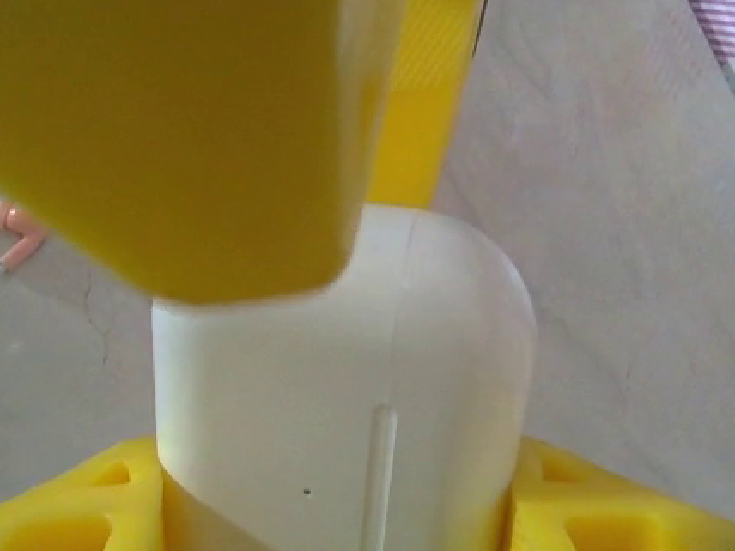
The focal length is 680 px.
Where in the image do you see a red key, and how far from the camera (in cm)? No red key in view, so I can't say.
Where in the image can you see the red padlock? No red padlock in view, so I can't say.
How far from the spot at pixel (727, 124) is the charging case at (349, 402)? Answer in cm. Tell me briefly. Just about 61.0 centimeters.
